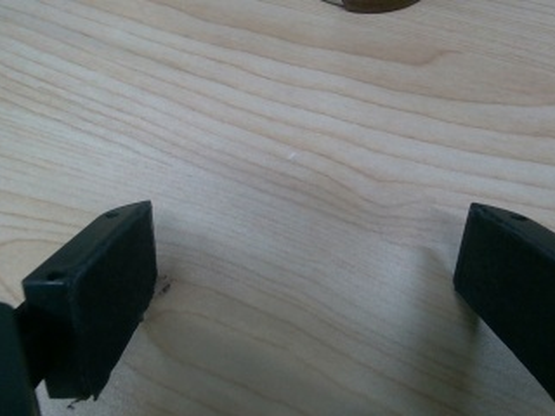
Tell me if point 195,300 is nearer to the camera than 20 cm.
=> yes
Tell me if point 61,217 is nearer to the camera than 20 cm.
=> yes
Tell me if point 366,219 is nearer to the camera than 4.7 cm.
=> no
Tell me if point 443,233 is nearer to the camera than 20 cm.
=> yes
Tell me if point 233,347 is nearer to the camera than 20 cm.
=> yes
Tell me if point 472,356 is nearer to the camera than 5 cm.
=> no
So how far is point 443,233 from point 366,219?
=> The straight-line distance between point 443,233 and point 366,219 is 2.2 cm.
